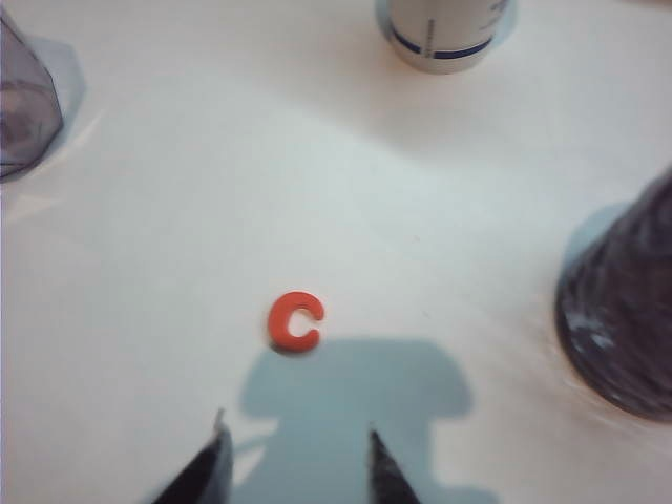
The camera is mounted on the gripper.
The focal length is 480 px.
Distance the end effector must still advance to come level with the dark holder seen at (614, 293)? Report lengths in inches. 2.3 in
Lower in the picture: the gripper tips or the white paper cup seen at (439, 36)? The gripper tips
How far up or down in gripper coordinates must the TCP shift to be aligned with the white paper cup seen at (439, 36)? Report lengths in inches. Up: 2.0 in
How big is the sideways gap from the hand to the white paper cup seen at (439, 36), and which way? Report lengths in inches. Right: 1.9 in
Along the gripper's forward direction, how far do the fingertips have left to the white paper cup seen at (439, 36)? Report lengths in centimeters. 17.6 cm
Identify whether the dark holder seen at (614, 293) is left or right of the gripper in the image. Right
